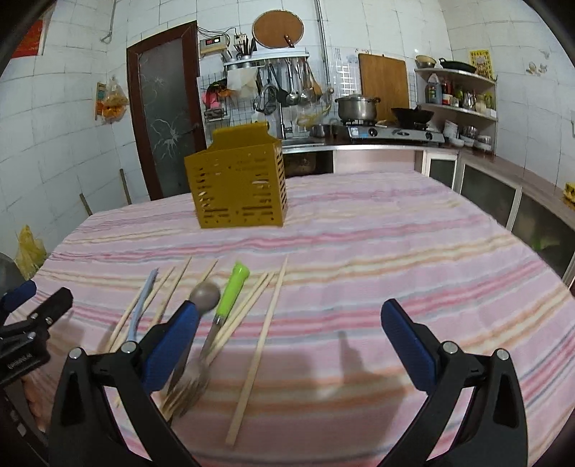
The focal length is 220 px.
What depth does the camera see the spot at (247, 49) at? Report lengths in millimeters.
Looks like 1128 millimeters.
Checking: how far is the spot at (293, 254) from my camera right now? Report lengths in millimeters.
279 millimeters from the camera.
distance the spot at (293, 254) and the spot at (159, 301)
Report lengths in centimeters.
~17.7 centimeters
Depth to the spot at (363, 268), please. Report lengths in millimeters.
That's 238 millimeters.
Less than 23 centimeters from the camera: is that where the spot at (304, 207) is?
Nope.
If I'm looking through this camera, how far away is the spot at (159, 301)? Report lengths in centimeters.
Its depth is about 22.1 centimeters.
